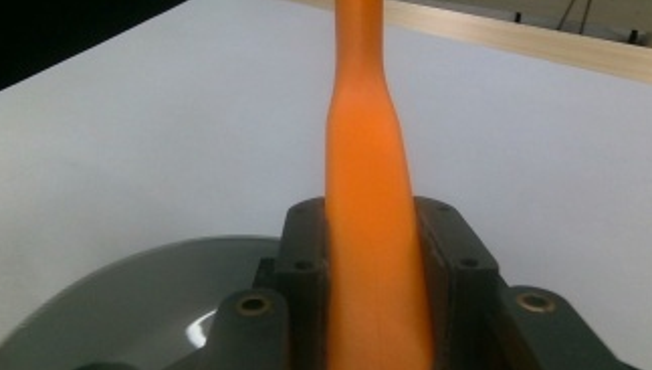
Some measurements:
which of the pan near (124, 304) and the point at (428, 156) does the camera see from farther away The point at (428, 156)
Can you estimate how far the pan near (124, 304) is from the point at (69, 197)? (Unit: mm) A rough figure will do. About 122 mm
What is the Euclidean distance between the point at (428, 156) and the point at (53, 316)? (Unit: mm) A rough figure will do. About 214 mm
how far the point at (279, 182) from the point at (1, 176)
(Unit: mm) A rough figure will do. About 198 mm
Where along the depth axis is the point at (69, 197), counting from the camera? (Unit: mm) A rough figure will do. About 279 mm
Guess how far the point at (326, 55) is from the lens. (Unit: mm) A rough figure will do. About 387 mm
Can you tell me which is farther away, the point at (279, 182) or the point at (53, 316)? The point at (279, 182)
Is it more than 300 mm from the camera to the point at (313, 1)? Yes
